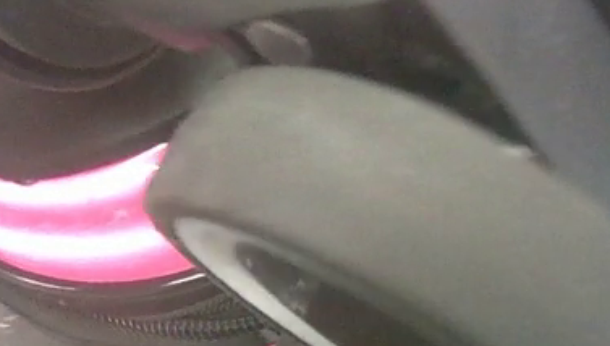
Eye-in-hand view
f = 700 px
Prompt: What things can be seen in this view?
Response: There is a smooth greyish rounded object with a pale rim, a glowing pink curved band, and some dark curved surfaces.

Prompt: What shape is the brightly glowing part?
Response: It is a curved band, like part of a ring.

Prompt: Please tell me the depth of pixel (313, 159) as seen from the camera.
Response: around 6.2cm

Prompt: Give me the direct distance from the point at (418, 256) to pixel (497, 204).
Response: around 0.8cm

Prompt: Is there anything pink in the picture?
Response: Yes, there is.

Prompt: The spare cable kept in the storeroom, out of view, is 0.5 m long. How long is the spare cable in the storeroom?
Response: 0.5 m

